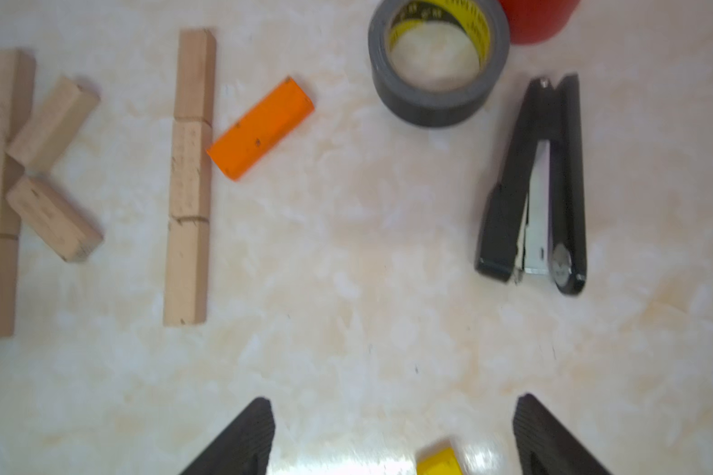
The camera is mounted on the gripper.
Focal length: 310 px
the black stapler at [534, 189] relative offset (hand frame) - 10.5 centimetres right, 1.9 centimetres up and 15.4 centimetres forward
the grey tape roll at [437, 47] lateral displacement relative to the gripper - 4.0 centimetres right
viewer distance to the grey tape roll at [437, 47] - 26.4 centimetres
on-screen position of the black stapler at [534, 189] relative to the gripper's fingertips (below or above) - above
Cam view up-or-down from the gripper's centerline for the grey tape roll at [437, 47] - up
